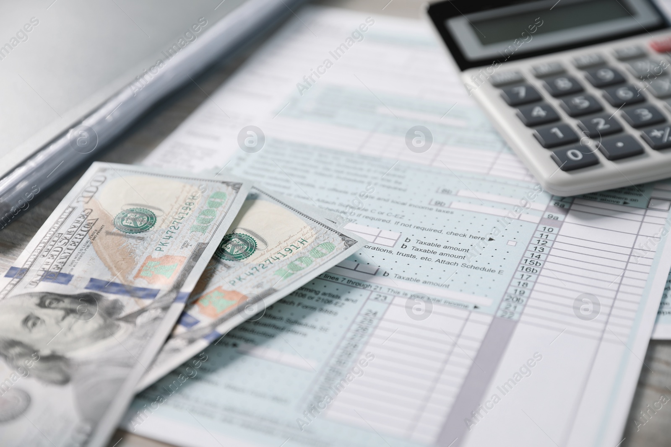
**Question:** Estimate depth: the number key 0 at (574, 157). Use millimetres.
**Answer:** 306 millimetres

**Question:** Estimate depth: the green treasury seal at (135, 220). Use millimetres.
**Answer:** 305 millimetres

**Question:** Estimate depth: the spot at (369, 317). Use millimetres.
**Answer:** 273 millimetres

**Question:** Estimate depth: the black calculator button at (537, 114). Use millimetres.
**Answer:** 326 millimetres

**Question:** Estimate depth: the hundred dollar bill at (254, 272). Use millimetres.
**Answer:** 283 millimetres

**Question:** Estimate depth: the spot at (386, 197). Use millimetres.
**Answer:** 322 millimetres

